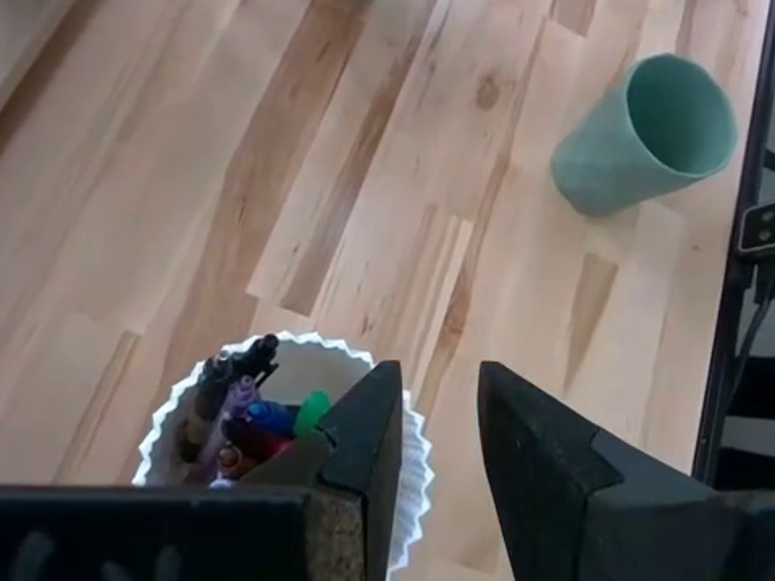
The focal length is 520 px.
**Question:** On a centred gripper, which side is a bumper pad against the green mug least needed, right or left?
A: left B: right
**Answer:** A: left

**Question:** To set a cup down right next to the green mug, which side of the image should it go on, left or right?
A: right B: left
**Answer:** A: right

